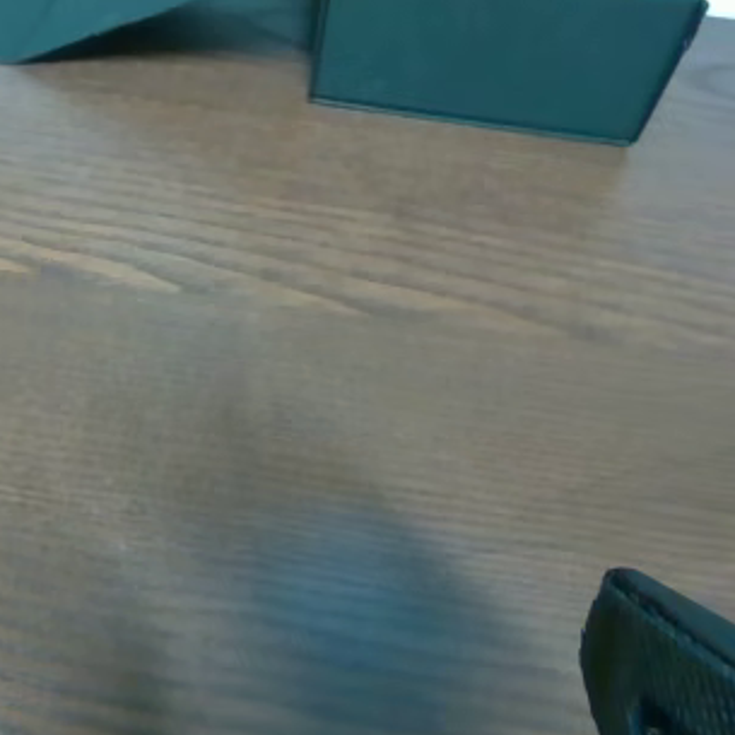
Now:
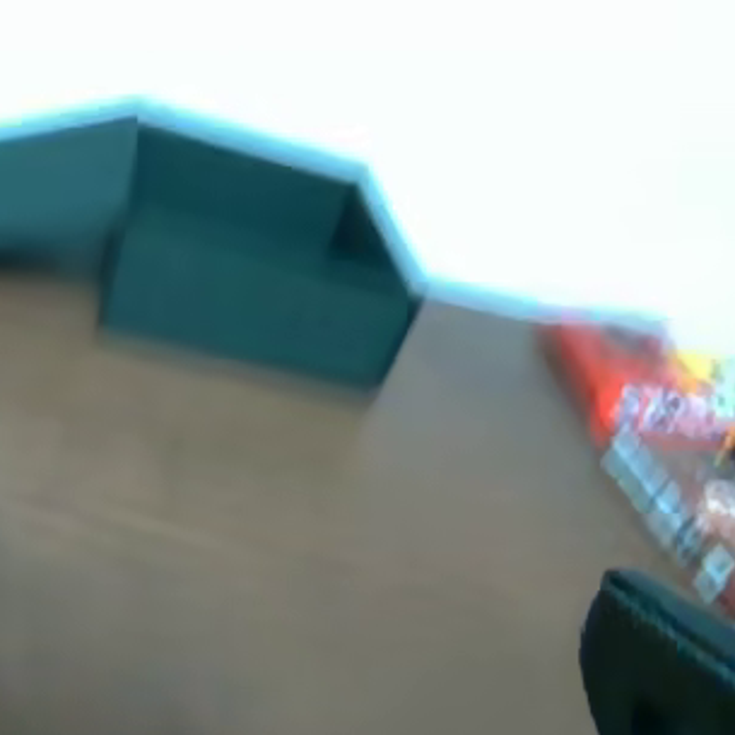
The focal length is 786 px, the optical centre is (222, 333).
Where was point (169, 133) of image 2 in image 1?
out of view
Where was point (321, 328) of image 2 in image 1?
[574, 54]
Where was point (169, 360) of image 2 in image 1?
[392, 115]
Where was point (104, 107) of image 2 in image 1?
out of view
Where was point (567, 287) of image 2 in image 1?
out of view
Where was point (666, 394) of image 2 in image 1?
out of view
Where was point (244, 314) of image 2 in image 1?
[478, 47]
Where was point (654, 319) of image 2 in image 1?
out of view
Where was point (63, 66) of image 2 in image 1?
out of view
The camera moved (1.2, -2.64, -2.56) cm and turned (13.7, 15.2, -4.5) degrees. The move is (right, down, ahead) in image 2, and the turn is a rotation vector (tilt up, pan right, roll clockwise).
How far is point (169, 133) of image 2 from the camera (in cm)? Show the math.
In image 1: out of view, so can't triangulate
Depth ≈ 60.9 cm
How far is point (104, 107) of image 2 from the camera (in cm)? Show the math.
In image 1: out of view, so can't triangulate
Depth ≈ 59.9 cm
